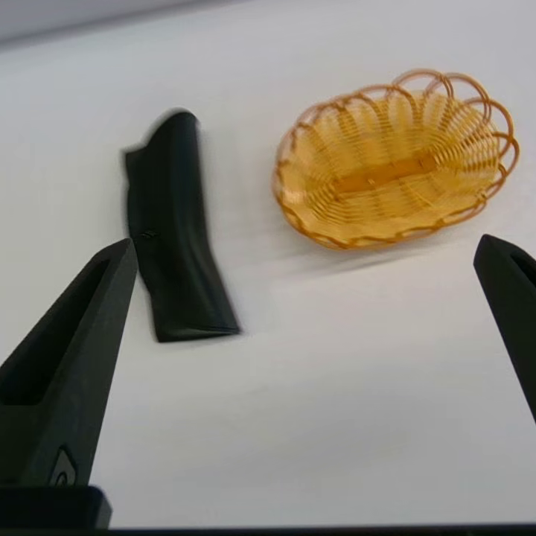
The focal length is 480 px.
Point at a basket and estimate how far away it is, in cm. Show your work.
Pixel: (391, 170)
Endpoints: (368, 86), (420, 236)
Span in pixels = √((420 − 368)² + (236 − 86)²) = 159 px
Physical span ≈ 12.2 cm
Distance = focal length × physical span / span in pixels = 480 × 12.2 / 159 = 36.8 cm
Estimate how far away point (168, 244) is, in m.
0.36
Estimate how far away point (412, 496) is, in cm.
36.6
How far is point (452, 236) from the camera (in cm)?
39.5
